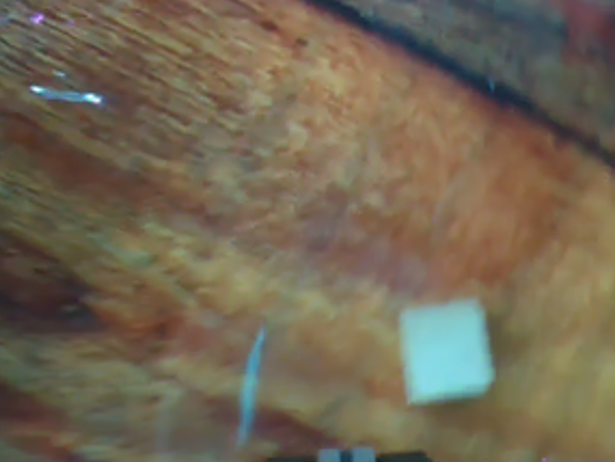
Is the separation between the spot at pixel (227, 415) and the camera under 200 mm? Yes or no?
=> No.
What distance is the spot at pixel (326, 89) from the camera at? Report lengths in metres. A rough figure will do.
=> It's 0.40 m away.
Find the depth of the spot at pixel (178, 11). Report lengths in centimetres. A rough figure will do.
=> I'd estimate 40 cm.
